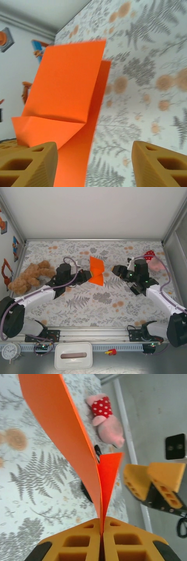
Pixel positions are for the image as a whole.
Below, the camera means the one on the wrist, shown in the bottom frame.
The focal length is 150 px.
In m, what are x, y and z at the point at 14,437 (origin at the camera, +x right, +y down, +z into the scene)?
(-0.137, -0.052, 0.270)

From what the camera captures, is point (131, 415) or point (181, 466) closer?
point (181, 466)

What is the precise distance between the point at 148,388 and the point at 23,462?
637mm

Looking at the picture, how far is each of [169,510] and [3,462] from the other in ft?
0.857

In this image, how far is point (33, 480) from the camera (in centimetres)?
28.6

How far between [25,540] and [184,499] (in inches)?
9.55

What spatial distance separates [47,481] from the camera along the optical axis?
31.5 cm

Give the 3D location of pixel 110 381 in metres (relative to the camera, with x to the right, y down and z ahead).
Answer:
(0.083, -0.409, 0.723)

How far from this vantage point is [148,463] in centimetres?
69.4

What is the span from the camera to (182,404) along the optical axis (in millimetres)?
606

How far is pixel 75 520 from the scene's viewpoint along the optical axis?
1.202ft

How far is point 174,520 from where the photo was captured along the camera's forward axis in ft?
2.209

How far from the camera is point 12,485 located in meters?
0.250

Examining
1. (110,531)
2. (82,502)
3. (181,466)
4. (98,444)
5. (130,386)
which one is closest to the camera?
(110,531)

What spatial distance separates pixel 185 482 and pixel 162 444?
54.1 centimetres

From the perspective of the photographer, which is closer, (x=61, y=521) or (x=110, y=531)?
(x=110, y=531)

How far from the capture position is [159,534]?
0.714 m
